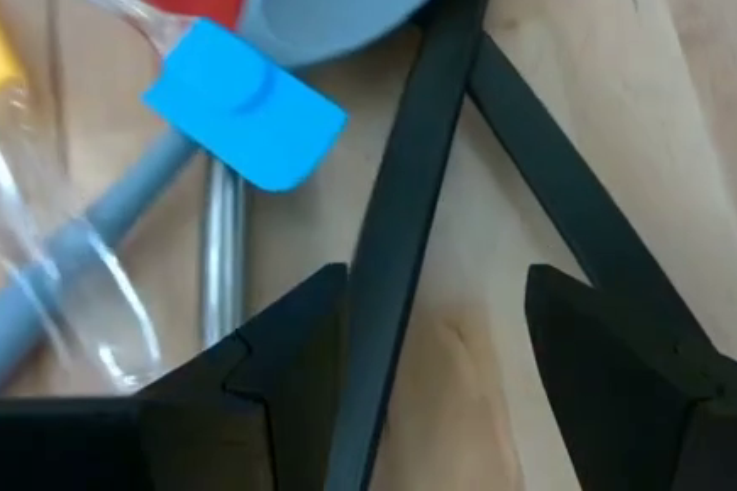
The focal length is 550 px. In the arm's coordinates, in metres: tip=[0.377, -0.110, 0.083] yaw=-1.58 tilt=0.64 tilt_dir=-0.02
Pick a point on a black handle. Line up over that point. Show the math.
Black handle: at (402, 248)
Going straight down, the gripper lands at: (419, 314)
Error right in the picture ≈ -0.006 m
Error up in the picture ≈ 0.017 m
Picture right, in the arm's axes = (cos(yaw), sin(yaw)) = (cos(-1.58), sin(-1.58)) = (-0.009, -1.000)
Picture up, in the arm's axes = (-sin(yaw), cos(yaw)) = (1.000, -0.009)
Move = error right × picture right + error up × picture up = -0.006 × (-0.009, -1.000) + 0.017 × (1.000, -0.009) = (0.017, 0.006) m
Goal = tip + move = (0.377, -0.110) + (0.017, 0.006) = (0.394, -0.104) m
Distance to move = √(0.017² + 0.006²) = 0.018 m
Lined up before the move (within 0.02 m)? 0.018 < 0.02, so yes
